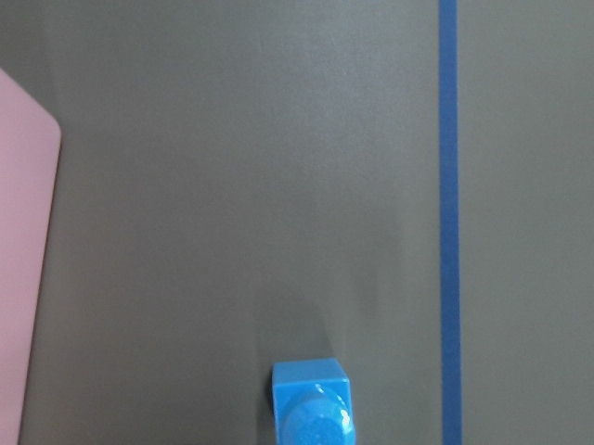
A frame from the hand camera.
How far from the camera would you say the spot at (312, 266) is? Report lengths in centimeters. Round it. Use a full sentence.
The spot at (312, 266) is at a depth of 22cm.

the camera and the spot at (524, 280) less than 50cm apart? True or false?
True

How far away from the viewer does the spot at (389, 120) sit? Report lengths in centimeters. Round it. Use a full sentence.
From where the picture was taken, the spot at (389, 120) is about 23cm away.

